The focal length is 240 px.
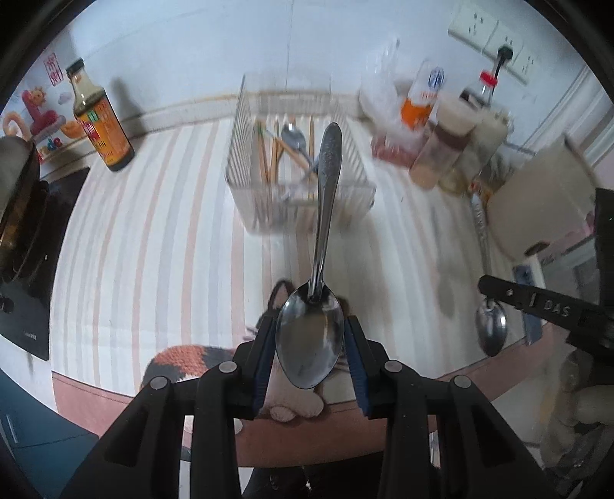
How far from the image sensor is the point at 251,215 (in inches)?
9.31

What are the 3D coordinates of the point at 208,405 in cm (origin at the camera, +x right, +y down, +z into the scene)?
(-2.9, 4.3, 5.5)

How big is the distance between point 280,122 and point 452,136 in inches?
11.33

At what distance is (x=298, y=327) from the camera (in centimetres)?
11.5

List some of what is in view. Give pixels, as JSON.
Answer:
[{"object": "sauce bottle", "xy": [100, 123]}, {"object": "clear slatted utensil basket", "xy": [297, 169]}, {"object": "steel spoon", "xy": [320, 268]}]

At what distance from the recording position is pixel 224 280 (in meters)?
0.265

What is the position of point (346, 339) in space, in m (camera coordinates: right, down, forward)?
(0.019, 0.038, 0.107)

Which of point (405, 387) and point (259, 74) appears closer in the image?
point (405, 387)

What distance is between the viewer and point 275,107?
14.34 inches

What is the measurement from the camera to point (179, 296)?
0.251 metres

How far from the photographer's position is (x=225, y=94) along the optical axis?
1.085ft

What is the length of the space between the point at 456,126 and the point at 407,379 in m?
0.316

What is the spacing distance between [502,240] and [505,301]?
0.907 ft

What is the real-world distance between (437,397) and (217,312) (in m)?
0.242

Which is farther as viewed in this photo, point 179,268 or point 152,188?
point 152,188

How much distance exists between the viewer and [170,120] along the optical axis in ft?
1.113

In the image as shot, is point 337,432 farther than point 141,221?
No

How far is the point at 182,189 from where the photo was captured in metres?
0.305
